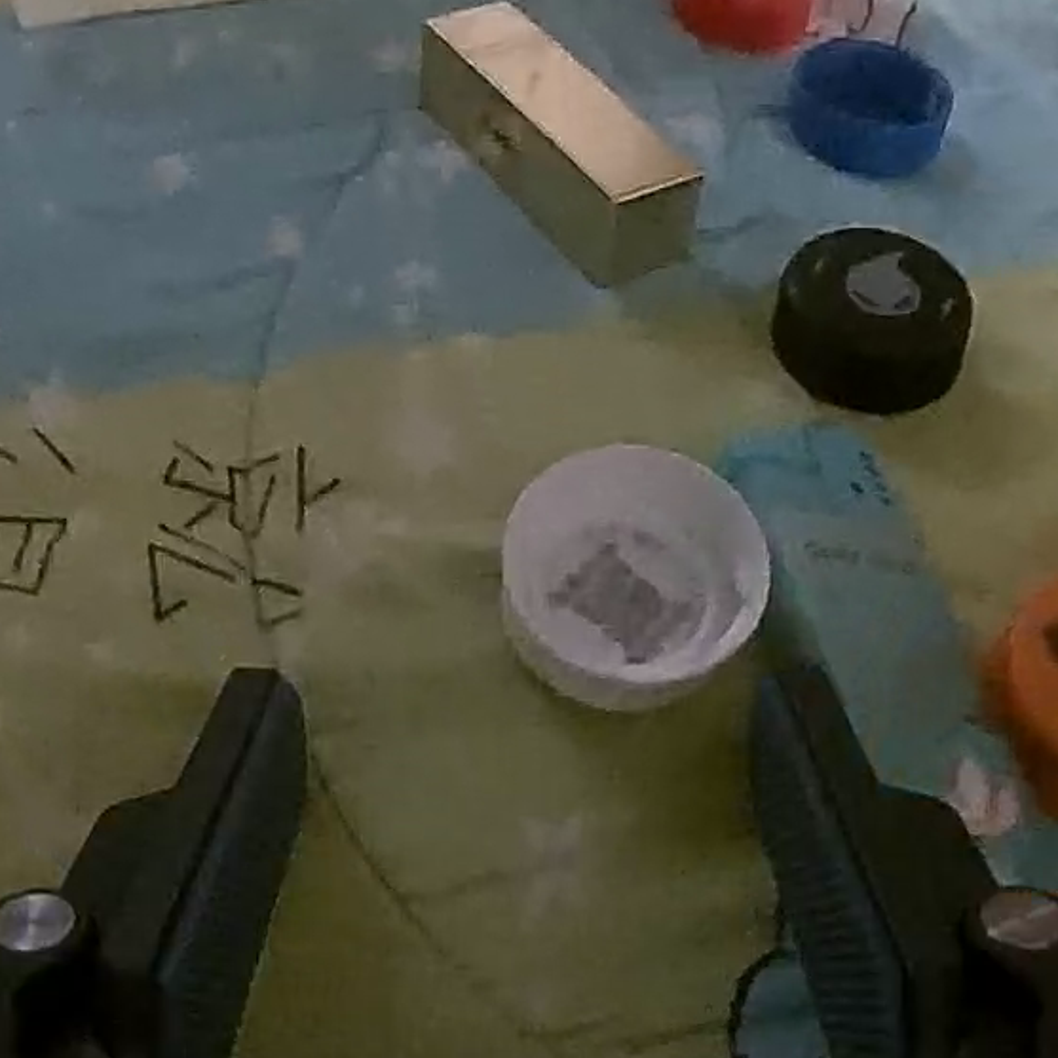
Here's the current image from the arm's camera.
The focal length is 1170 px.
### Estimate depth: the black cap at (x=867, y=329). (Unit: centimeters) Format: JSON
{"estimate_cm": 16.2}

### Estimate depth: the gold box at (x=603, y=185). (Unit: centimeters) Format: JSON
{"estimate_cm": 17.5}

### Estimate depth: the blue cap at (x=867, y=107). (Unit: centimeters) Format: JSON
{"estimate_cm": 21.2}

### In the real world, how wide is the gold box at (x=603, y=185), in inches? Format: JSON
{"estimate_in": 1.0}

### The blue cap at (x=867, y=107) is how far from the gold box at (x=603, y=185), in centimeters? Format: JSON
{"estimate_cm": 6.8}

